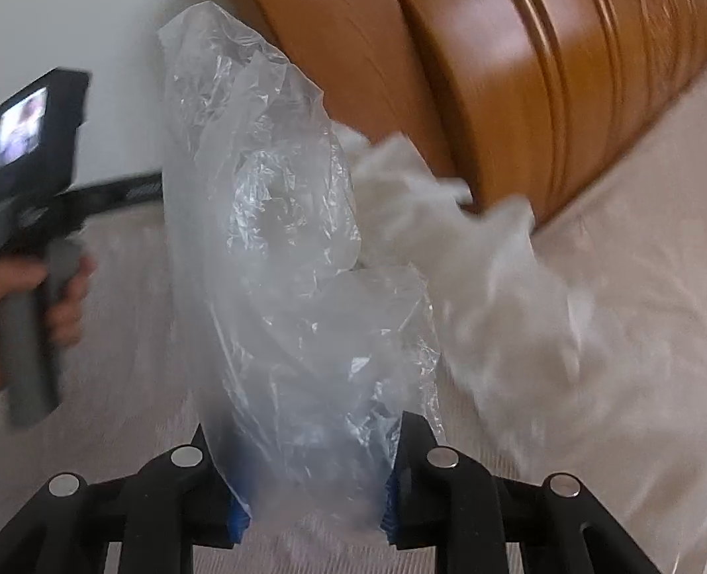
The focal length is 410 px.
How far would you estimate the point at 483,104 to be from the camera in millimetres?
403

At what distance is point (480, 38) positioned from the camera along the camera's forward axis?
37.1 centimetres

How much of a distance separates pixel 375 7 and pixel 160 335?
13.86 inches

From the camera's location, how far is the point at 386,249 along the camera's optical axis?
25.2 cm

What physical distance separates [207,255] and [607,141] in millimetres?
722

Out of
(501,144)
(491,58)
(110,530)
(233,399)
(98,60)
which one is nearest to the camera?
(110,530)

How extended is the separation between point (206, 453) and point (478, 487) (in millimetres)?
60

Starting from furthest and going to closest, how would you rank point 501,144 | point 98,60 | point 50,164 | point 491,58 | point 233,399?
point 501,144
point 491,58
point 98,60
point 50,164
point 233,399

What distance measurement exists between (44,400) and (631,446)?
304 mm

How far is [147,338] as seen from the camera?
0.268 meters

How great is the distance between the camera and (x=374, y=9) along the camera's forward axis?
1.082 ft

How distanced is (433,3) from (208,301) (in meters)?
0.402

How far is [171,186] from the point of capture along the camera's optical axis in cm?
9.6

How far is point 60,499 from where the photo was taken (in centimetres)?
5.6

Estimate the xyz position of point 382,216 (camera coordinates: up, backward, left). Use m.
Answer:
(0.046, -0.265, -0.019)

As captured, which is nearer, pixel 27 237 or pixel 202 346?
pixel 202 346

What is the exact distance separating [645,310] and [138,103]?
2.315 ft

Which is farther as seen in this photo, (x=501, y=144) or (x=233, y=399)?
(x=501, y=144)

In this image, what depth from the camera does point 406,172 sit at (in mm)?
283

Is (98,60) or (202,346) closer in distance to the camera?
(202,346)

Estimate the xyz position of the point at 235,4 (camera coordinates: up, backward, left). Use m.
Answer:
(0.275, -0.316, 0.107)

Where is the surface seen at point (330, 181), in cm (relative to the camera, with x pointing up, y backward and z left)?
(3.2, -12.0, 0.7)

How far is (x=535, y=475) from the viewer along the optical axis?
0.157m
